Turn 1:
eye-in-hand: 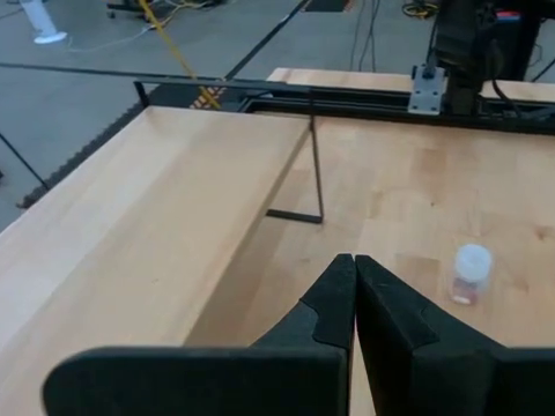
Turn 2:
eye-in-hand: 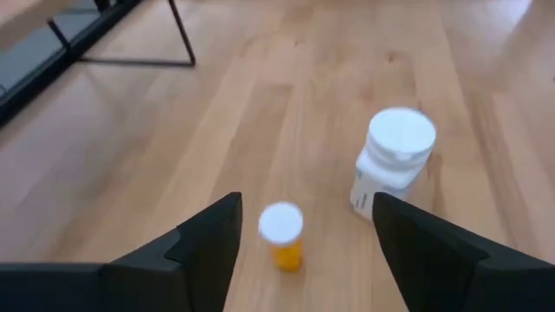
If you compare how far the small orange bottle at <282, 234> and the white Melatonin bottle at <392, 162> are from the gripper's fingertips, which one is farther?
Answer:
The white Melatonin bottle
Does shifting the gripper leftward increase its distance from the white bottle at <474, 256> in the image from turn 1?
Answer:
Yes
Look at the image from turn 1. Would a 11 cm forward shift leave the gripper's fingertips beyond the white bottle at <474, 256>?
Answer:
No
